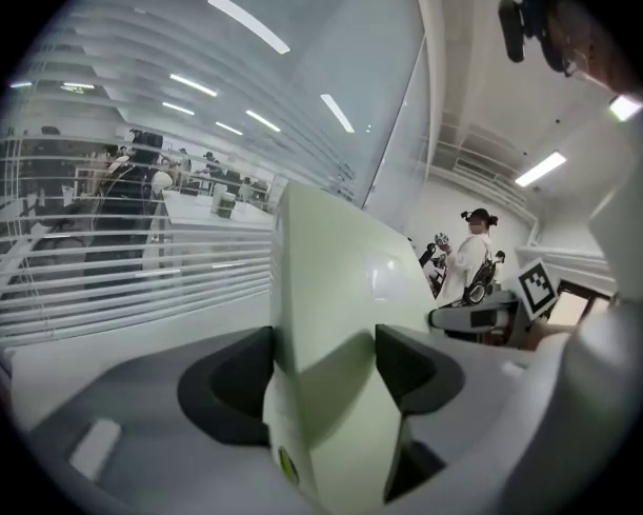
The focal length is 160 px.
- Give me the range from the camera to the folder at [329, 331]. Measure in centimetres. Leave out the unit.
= 8
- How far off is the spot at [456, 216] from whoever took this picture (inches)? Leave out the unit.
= 113
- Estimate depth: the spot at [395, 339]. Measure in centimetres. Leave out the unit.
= 7
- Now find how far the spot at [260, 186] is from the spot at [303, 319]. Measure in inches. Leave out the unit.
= 11
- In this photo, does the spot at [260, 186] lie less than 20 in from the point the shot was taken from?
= yes
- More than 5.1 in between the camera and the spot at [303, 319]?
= no
